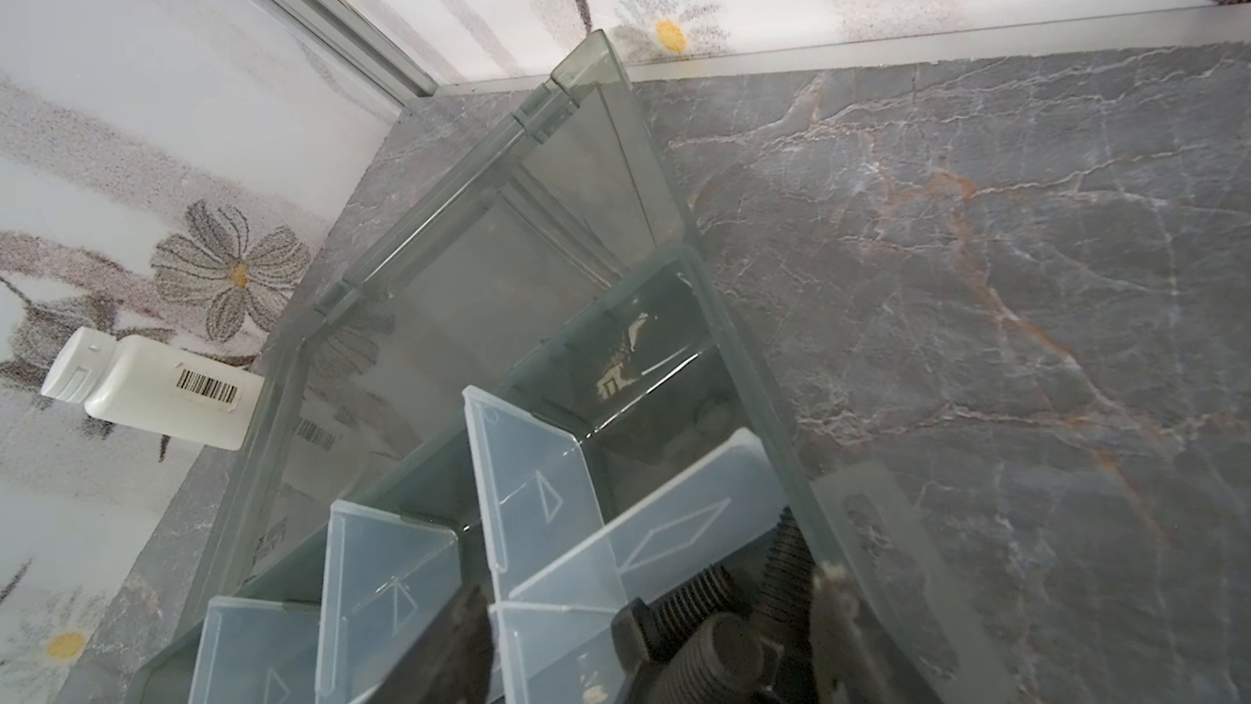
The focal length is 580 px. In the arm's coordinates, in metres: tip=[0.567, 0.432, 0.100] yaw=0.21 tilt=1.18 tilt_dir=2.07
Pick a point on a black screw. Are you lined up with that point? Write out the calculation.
Black screw: pixel (698, 693)
Spot straight below the gripper: (755, 641)
Gap right in the picture ≈ -0.014 m
Gap up in the picture ≈ -0.008 m
Picture right, in the arm's axes = (cos(yaw), sin(yaw)) = (cos(0.21), sin(0.21)) = (0.978, 0.208)
Picture up, in the arm's axes = (-sin(yaw), cos(yaw)) = (-0.208, 0.978)
Move = gap right * picture right + gap up * picture up = -0.014 * (0.978, 0.208) + (-0.008) * (-0.208, 0.978) = (-0.012, -0.011) m
New position = tip + move = (0.567, 0.432) + (-0.012, -0.011) = (0.555, 0.421) m
Distance to move = sqrt((-0.012)^2 + (-0.011)^2) = 0.016 m
Lined up (within 0.02 m)? 0.016 < 0.02, so yes
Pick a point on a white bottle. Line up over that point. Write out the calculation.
White bottle: pixel (143, 384)
Spot straight below the gripper: (755, 641)
Gap right in the picture ≈ -0.365 m
Gap up in the picture ≈ 0.146 m
Picture right, in the arm's axes = (cos(yaw), sin(yaw)) = (cos(0.21), sin(0.21)) = (0.978, 0.208)
Picture up, in the arm's axes = (-sin(yaw), cos(yaw)) = (-0.208, 0.978)
Move = gap right * picture right + gap up * picture up = -0.365 * (0.978, 0.208) + 0.146 * (-0.208, 0.978) = (-0.387, 0.067) m
New position = tip + move = (0.567, 0.432) + (-0.387, 0.067) = (0.180, 0.499) m
Distance to move = sqrt((-0.387)^2 + 0.067^2) = 0.393 m
Lined up to begin with (within 0.02 m)? 0.393 >= 0.02, so no
